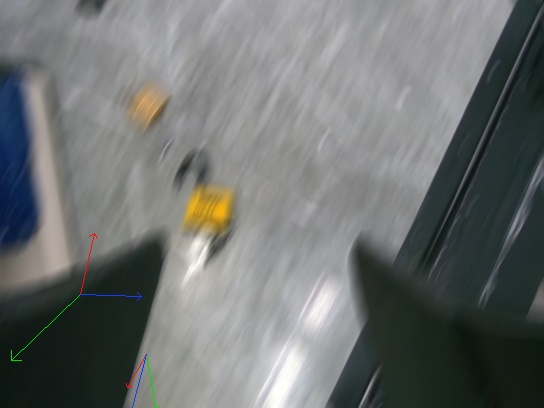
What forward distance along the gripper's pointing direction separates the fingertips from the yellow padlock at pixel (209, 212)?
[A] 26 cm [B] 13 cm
B
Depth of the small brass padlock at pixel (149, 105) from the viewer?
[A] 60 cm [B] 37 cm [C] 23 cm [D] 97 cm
B
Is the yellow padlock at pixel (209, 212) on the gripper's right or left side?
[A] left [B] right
A
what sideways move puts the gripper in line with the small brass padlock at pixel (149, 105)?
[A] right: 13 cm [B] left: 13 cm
B
